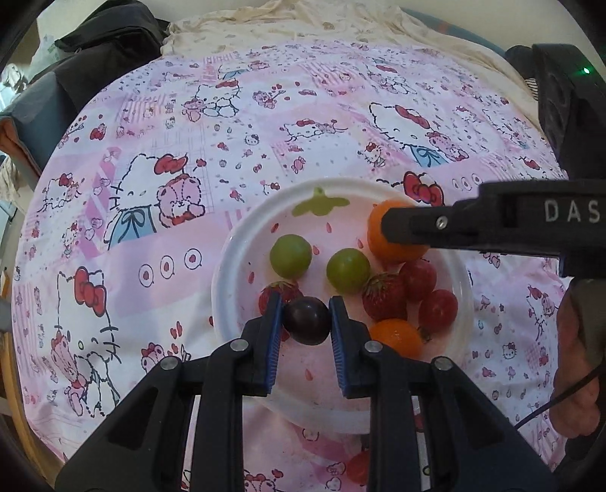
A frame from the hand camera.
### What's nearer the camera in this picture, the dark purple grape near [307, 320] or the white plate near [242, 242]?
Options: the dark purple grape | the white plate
the dark purple grape

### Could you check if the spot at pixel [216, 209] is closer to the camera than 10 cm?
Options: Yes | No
No

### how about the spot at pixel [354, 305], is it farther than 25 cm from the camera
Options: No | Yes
No

